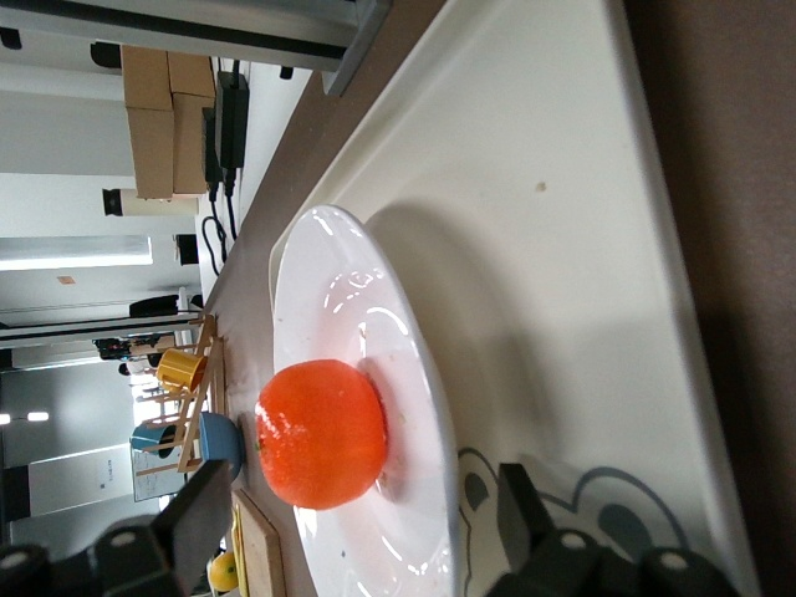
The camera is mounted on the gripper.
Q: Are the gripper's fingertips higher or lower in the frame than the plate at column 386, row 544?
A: Higher
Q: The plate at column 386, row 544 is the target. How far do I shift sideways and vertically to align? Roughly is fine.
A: Right: 0 inches; down: 3 inches
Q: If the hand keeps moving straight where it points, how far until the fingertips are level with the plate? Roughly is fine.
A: 3 inches
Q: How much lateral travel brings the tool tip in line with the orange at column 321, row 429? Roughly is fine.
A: Left: 1 inch
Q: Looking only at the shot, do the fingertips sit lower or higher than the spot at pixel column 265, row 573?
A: Higher
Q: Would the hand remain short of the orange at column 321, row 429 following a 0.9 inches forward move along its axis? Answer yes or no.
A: Yes
